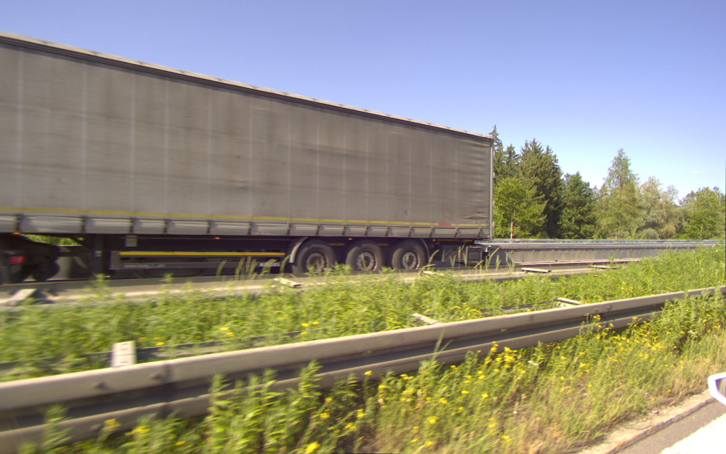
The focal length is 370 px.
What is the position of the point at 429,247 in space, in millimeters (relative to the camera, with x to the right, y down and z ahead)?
(1737, 459, 10196)

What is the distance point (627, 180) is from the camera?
123ft

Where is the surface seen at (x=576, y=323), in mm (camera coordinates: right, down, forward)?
(2039, 873, 3601)

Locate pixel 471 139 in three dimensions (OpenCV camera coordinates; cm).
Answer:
(300, -247, 1060)

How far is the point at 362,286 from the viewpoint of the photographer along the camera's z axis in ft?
11.1

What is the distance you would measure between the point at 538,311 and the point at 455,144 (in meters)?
7.75

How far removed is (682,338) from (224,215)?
7194mm

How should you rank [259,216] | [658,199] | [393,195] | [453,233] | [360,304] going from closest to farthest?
[360,304] < [259,216] < [393,195] < [453,233] < [658,199]

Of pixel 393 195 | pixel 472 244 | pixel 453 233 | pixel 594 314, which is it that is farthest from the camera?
pixel 472 244

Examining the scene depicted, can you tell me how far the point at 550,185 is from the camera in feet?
231

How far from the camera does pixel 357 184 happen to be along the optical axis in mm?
8721

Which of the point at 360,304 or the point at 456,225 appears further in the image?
the point at 456,225

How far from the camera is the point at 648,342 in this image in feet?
13.0

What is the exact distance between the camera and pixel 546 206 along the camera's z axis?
2661 inches

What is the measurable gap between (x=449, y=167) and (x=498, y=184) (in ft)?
6.47

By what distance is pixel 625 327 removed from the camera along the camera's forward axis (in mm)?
4198

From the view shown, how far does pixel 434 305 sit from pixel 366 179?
18.9 feet

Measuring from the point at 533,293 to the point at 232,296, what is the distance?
2.95m

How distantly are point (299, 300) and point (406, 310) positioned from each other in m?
0.95

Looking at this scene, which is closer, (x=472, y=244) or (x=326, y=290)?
(x=326, y=290)

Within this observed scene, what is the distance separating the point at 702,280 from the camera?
18.5 feet

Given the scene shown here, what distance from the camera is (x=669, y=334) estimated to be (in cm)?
407
